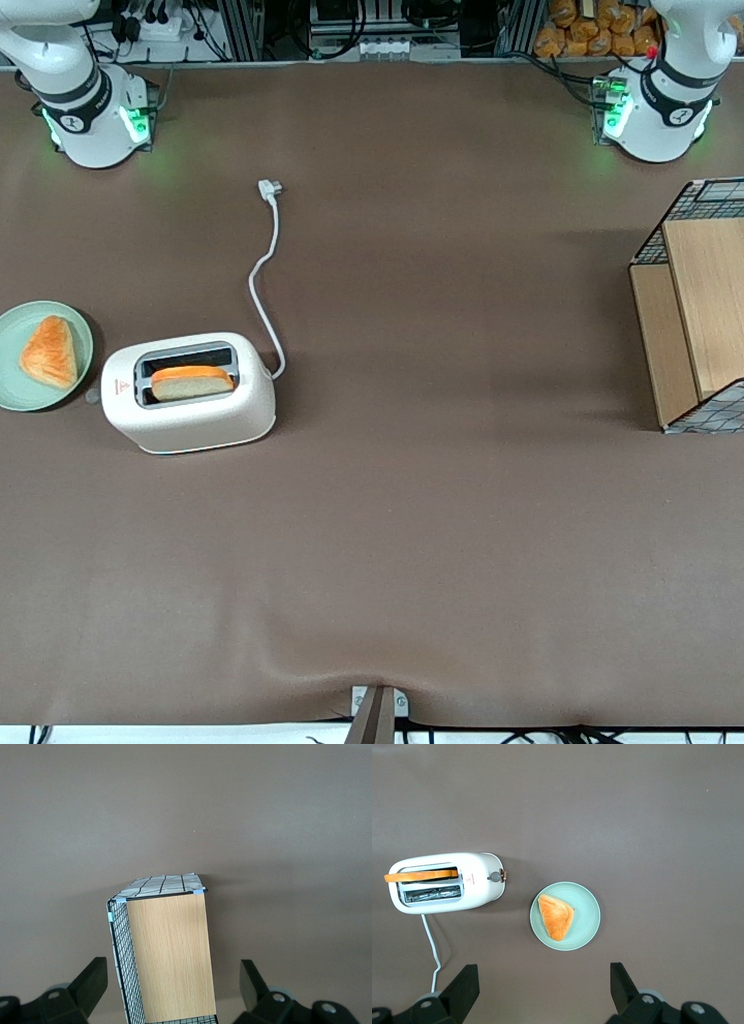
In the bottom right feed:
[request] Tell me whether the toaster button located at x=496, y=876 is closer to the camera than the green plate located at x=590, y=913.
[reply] Yes.
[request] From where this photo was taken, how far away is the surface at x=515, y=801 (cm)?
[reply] 63.3 centimeters.
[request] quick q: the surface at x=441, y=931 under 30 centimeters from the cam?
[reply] No.
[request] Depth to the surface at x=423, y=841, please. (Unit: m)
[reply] 0.646 meters.
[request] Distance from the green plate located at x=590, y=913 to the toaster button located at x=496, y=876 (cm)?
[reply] 29.0 centimeters.
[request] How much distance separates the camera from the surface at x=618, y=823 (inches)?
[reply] 25.0 inches.
